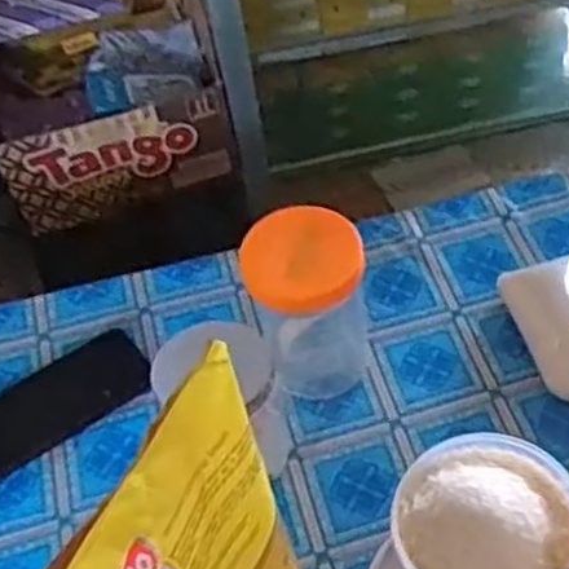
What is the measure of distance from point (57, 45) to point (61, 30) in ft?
0.13

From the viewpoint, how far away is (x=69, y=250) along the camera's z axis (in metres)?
1.39

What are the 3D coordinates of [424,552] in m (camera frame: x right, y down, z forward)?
(0.089, 0.170, 0.554)

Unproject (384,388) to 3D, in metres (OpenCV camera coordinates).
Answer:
(0.091, 0.094, 0.795)

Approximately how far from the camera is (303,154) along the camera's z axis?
1539 mm

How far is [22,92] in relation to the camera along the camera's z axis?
4.676ft

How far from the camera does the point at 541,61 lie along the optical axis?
61.50 inches

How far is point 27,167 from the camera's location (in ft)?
3.96

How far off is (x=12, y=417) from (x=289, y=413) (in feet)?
0.84

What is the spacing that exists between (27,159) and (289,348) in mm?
558

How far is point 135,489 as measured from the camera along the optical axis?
1.560 ft

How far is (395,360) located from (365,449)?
0.311 feet

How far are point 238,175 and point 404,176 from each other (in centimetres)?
40.3

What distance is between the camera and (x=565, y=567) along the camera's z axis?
54.1 centimetres

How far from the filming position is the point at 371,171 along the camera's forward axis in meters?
1.60

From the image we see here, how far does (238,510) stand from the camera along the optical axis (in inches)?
21.72

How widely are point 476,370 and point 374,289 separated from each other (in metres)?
0.13

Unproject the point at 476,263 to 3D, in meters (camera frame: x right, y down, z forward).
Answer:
(0.191, -0.021, 0.868)
